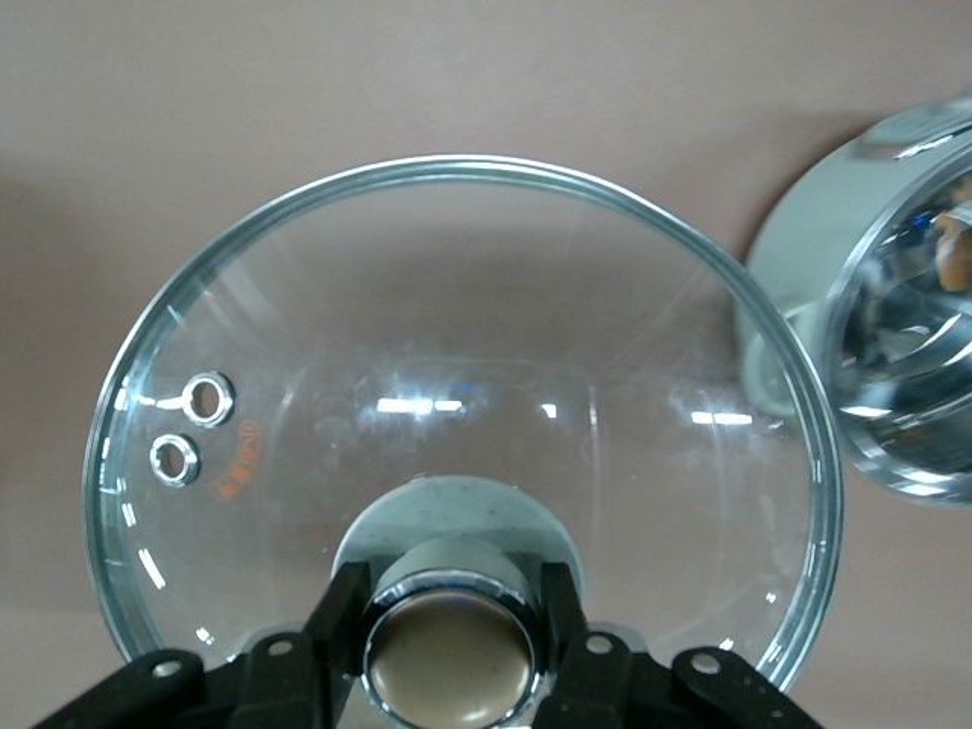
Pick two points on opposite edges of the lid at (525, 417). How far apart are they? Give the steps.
Real span ~ 23.2 cm
Edge pixels: (100, 403), (830, 428)
Span in pixels = sqrt((830 - 100)**2 + (428 - 403)**2) = 730 px
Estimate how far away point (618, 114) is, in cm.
41.9
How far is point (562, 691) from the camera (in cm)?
9.6
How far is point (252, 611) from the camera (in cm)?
20.9
